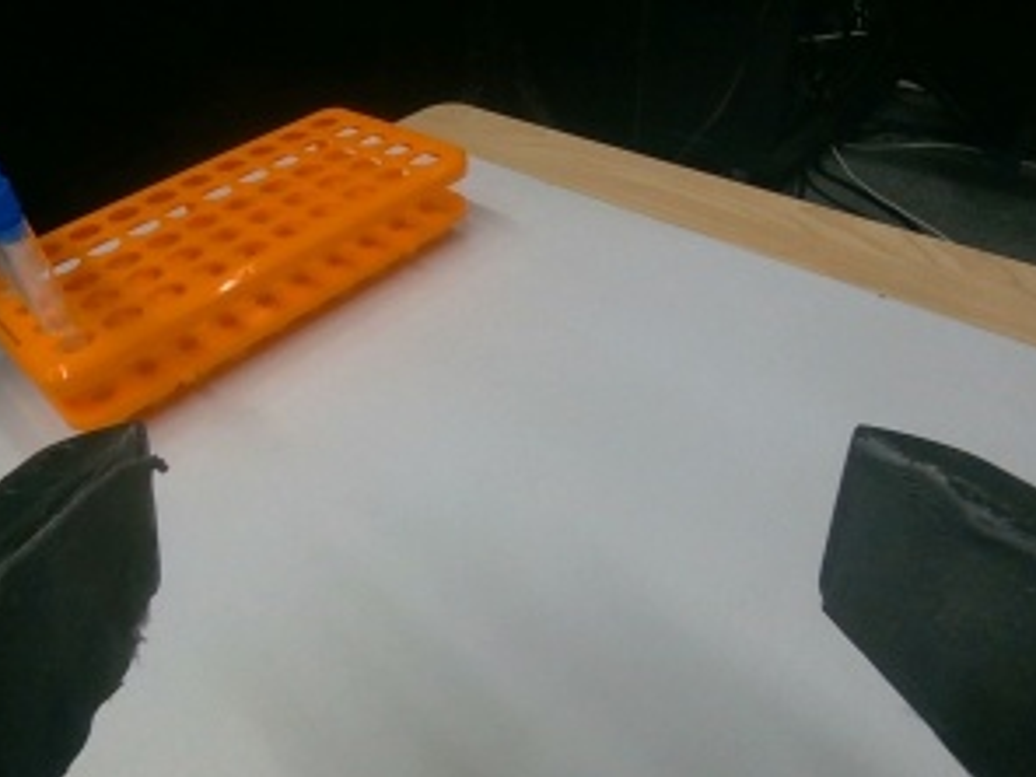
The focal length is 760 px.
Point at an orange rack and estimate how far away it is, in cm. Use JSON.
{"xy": [218, 253], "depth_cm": 35.8}
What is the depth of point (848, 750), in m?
0.21
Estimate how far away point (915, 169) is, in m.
1.62
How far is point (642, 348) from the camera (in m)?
0.34
